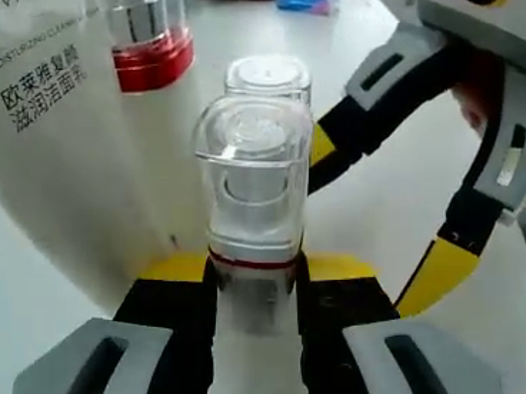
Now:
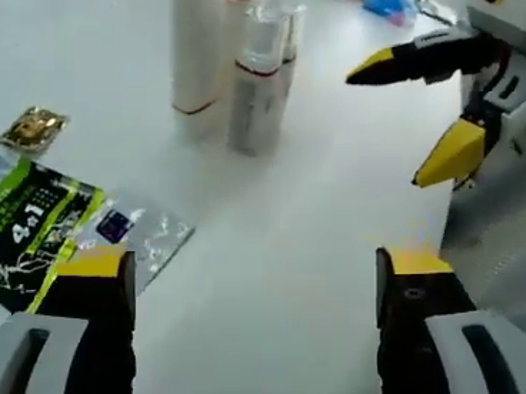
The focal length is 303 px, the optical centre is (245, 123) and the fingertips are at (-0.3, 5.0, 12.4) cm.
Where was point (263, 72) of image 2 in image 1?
[277, 262]
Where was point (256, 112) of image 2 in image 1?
[278, 304]
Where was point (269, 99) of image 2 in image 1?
[290, 283]
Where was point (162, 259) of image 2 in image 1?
out of view
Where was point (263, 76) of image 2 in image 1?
[279, 268]
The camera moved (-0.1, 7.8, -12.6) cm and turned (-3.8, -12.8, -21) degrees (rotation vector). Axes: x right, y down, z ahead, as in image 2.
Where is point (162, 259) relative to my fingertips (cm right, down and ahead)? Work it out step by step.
Same point in image 1: out of view, so can't triangulate
Depth ≈ 17.5 cm
Right of the camera ≈ -5.4 cm
Down from the camera ≈ 8.7 cm
From the fingertips = (right, down, depth) - fingertips = (-5.4, 8.7, 17.5) - (-0.3, 5.0, 12.4) = (-5.1, 3.7, 5.1) cm
Between the fingers? no
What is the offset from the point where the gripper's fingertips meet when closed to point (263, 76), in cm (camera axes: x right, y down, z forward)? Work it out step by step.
Same point in image 1: (279, 268)
Lens distortion: noticeable, but triangulation still works here
Without the rotation = (279, 268) rotated by (3.8, 12.8, 21) degrees = (295, 263)
Disparity in y = 263 - 76 = 187 px
Pixels from centre = 263 - 123 = 140 px
Depth = (focal length · move down - pixels from centre · move ahead) / disparity = (303 · 7.8 - 140 · (-12.6)) / 187 = (2363.4 - (-1764)) / 187 = 4127.4 / 187 = 22.1 cm
Right of the camera = (x - centre x) · depth / focal length = (263 - 245) · 22.1 / 303 = 1.3 cm
Down from the camera = (y - centre y) · depth / focal length = (76 - 123) · 22.1 / 303 = -3.4 cm
From the fingertips = (right, down, depth) - fingertips = (1.3, -3.4, 22.1) - (-0.3, 5.0, 12.4) = (1.6, -8.4, 9.7) cm
Between the fingers? no
